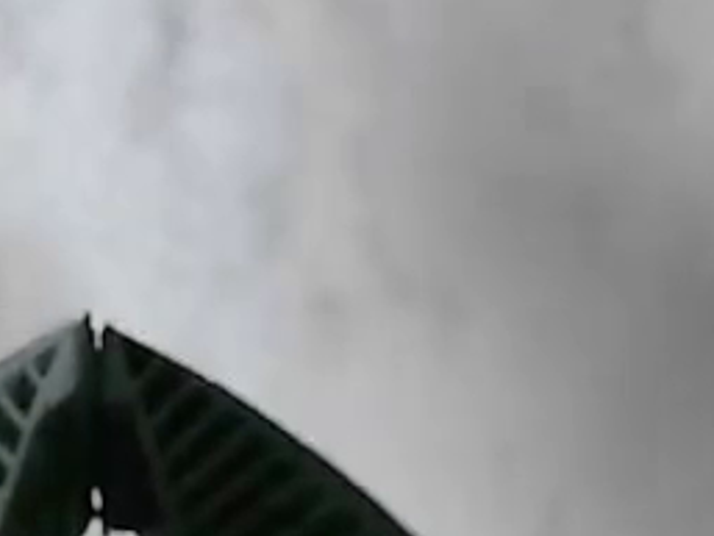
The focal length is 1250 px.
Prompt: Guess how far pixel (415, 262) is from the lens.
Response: About 18.0 cm from the camera.

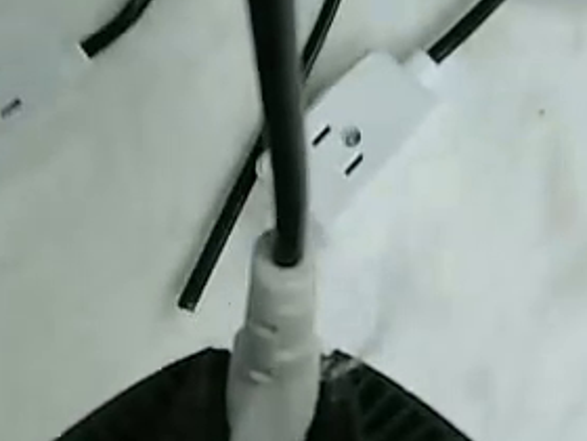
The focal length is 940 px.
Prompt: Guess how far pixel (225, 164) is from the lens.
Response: About 27.4 cm from the camera.

